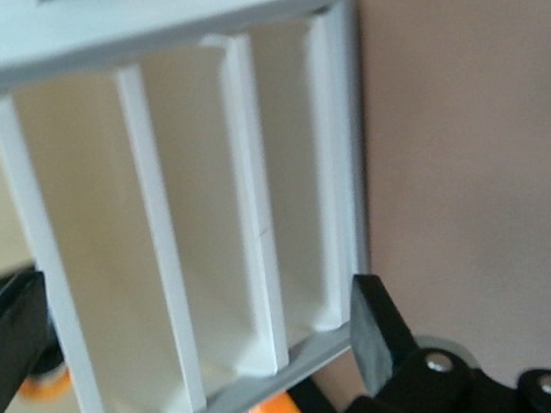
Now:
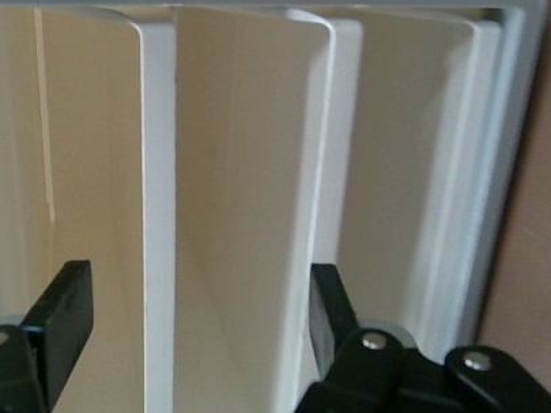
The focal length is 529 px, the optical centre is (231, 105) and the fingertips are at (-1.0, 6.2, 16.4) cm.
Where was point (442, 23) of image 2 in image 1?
[295, 20]
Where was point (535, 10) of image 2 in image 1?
out of view
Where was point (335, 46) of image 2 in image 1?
[235, 54]
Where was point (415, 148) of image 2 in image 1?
[299, 104]
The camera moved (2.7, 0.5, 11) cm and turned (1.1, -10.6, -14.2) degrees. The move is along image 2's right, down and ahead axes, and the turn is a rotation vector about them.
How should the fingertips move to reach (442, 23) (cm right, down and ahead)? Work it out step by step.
Same point in image 1: (295, 20)
Lens distortion: small
With the camera's turn undone = (295, 20) rotated by (-1.1, 10.6, 14.2) degrees = (415, 58)
Parallax in y = 58 - 23 = 35 px
Pixels from centre = 58 - 105 = -47 px
Depth = (focal length × move down - pixels from centre × move ahead) / parallax = (529 × 0.5 - (-47) × 11) / 35 = (264.5 - (-517)) / 35 = 781.5 / 35 = 22.3 cm
Right of the camera = (x - centre x) × depth / focal length = (442 - 231) × 22.3 / 529 = 8.9 cm
Down from the camera = (y - centre y) × depth / focal length = (23 - 105) × 22.3 / 529 = -3.5 cm
From the fingertips = (right, down, depth) - fingertips = (8.9, -3.5, 22.3) - (-1.0, 6.2, 16.4) = (9.9, -9.7, 5.9) cm
Between the fingers? no
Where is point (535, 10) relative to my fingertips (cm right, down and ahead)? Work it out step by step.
Same point in image 1: out of view, so can't triangulate
Depth ≈ 20.7 cm
Right of the camera = (x - centre x) × depth / focal length = (535 - 231) × 20.7 / 529 = 11.9 cm
Down from the camera = (y - centre y) × depth / focal length = (10 - 105) × 20.7 / 529 = -3.7 cm
From the fingertips = (right, down, depth) - fingertips = (11.9, -3.7, 20.7) - (-1.0, 6.2, 16.4) = (12.9, -9.9, 4.3) cm
Between the fingers? no
